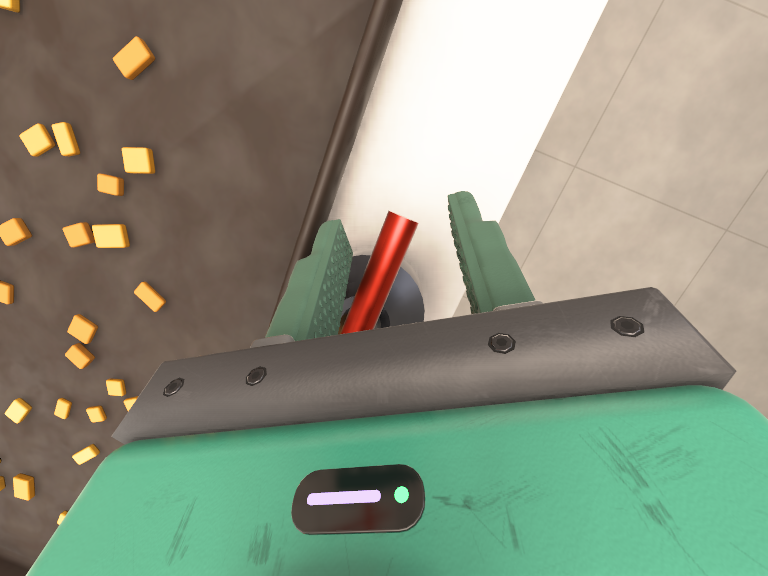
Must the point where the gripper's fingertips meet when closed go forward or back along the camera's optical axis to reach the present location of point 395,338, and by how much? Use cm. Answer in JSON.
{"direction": "back", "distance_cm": 8.4}

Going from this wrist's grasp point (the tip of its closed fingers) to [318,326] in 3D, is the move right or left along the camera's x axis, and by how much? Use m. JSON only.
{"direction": "left", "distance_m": 0.027}

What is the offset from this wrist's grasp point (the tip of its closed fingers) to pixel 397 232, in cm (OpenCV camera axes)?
(-0.1, 0.6, -1.8)

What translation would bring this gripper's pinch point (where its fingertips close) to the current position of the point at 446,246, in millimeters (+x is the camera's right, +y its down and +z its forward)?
(38, 0, 75)

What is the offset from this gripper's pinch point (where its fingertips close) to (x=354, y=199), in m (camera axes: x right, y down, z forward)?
(-0.027, -0.032, 0.073)

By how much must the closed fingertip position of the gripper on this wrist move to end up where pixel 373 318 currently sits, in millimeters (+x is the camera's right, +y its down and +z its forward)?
(-11, 43, -6)

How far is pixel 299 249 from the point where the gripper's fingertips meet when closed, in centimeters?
7.7

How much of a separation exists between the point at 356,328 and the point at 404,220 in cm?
5.2

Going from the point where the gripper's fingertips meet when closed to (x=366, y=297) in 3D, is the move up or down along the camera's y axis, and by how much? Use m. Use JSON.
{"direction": "down", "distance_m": 0.033}

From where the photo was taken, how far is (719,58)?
0.782 metres

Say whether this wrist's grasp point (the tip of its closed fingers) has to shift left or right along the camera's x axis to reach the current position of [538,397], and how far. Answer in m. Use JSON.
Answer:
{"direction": "right", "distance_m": 0.019}

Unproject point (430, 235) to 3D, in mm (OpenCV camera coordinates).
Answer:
(33, -37, 224)

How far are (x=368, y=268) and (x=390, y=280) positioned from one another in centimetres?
1.1

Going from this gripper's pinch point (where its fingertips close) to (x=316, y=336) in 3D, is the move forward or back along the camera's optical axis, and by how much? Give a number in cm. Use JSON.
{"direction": "back", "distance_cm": 5.2}

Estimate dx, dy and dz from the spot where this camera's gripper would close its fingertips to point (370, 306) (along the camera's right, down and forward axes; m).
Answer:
(-0.012, 0.037, -0.009)

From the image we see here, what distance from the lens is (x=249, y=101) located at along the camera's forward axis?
209 mm

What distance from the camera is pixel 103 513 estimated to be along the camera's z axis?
0.172 feet

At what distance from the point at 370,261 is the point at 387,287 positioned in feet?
0.045

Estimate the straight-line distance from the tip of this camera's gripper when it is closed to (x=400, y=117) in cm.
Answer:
10.0

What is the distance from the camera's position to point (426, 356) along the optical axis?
0.061 meters
